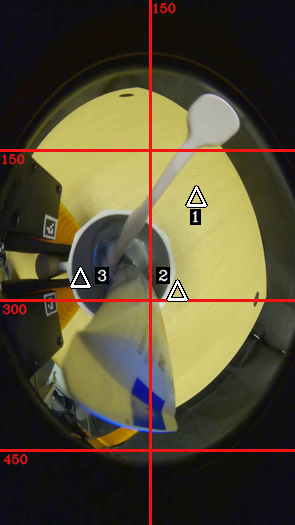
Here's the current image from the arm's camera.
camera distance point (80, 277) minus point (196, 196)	-4.1 in
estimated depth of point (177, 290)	7.9 in
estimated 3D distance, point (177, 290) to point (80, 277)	6.5 in
